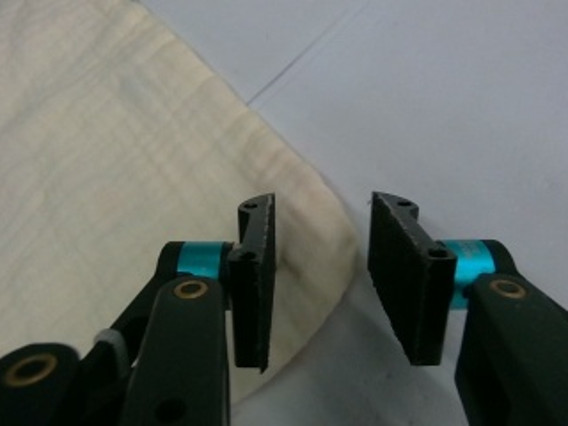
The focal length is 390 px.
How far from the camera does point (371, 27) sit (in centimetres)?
14.5

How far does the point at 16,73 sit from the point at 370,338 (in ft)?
0.65

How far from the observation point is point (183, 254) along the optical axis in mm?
82

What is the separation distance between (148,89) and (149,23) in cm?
4.0

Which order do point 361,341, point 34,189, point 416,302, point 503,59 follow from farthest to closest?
point 34,189 > point 503,59 > point 361,341 > point 416,302

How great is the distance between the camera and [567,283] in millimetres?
97

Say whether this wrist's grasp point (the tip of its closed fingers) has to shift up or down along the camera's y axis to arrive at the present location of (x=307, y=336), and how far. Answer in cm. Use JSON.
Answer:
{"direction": "down", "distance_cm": 2.8}

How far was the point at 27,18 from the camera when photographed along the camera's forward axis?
19.9cm

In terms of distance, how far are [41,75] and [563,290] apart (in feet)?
0.71

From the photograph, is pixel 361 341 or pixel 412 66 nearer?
pixel 361 341

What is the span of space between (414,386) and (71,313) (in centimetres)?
10.6

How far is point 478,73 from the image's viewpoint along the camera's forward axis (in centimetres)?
12.7

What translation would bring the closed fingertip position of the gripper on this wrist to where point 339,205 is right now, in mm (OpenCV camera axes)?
(9, -9, 7)

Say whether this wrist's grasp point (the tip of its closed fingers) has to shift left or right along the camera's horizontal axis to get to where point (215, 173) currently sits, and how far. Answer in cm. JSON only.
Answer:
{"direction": "left", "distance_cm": 3.2}

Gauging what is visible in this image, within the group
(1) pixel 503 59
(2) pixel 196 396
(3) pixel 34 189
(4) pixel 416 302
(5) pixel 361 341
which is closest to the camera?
(2) pixel 196 396

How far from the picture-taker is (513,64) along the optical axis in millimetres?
125

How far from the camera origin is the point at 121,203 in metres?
0.14

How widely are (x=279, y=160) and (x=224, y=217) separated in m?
0.03

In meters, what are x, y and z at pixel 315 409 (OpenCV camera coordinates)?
(0.008, 0.050, 0.099)

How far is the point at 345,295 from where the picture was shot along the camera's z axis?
10.9 cm

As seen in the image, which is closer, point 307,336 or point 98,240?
point 307,336

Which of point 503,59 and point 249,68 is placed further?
point 249,68

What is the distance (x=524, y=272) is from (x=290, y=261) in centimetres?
6.3

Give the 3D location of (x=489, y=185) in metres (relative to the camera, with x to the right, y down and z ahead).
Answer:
(0.059, -0.008, 0.112)

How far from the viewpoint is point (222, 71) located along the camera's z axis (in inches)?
6.01

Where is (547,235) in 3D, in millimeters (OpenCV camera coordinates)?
(71, 6, 103)

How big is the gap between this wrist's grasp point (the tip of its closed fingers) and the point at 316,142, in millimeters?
35
